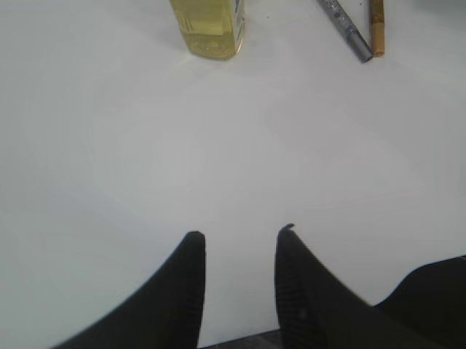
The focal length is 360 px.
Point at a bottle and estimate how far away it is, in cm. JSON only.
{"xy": [209, 30], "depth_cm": 34.0}
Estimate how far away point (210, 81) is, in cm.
38.6
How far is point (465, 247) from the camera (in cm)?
33.4
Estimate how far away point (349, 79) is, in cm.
37.5
